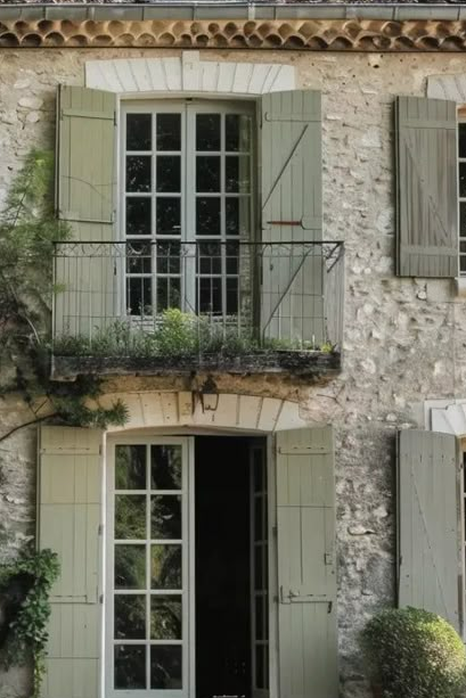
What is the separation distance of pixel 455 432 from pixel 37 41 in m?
4.08

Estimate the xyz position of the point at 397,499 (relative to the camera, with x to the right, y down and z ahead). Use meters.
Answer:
(1.15, 1.05, 11.30)

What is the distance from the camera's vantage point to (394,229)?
11599 millimetres

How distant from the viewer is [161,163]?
1176cm

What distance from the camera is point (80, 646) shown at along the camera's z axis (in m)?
11.0

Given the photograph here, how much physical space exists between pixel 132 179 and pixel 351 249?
1.68 m

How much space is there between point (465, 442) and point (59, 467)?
115 inches

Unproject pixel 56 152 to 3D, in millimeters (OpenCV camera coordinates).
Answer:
(-1255, -1401, 11420)

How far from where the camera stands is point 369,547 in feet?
37.0

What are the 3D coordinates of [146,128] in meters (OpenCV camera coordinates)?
(-0.63, -1.62, 11.80)

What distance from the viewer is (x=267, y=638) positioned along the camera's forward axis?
11.5m

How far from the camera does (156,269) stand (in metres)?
11.4

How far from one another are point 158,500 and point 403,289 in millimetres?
2318

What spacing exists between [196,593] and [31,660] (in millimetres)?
3273

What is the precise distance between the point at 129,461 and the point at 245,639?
296 cm

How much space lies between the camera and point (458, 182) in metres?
11.7

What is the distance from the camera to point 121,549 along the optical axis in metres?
11.4

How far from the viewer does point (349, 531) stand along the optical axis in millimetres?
11286
